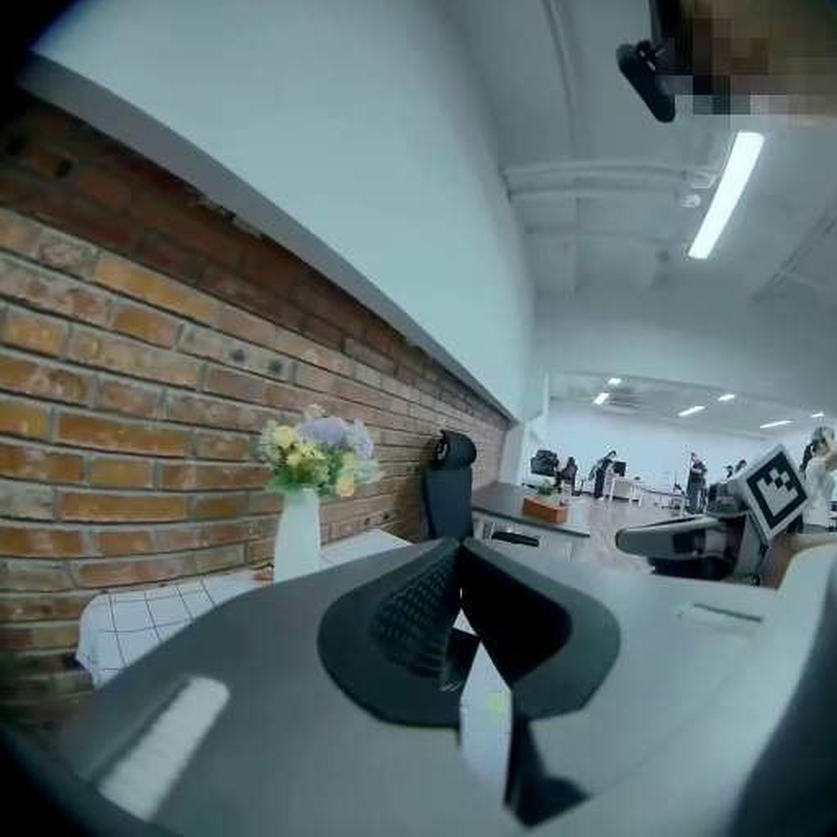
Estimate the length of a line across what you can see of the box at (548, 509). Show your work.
True span: about 27.3 cm
Edge pixels: (522, 507), (568, 512)
Span in pixels = sqrt((568 - 522)^2 + (512 - 507)^2) = 46 px
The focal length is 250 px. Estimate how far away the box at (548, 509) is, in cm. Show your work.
Depth = focal length * true span / span in pixels = 250 * 27.3 / 46 = 148.4 cm
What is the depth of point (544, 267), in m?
2.412
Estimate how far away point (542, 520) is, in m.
1.326
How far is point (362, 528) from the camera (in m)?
0.753
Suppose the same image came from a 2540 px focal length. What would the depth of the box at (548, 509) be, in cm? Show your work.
Depth = focal length * true span / span in pixels = 2540 * 27.3 / 46 = 1507.4 cm
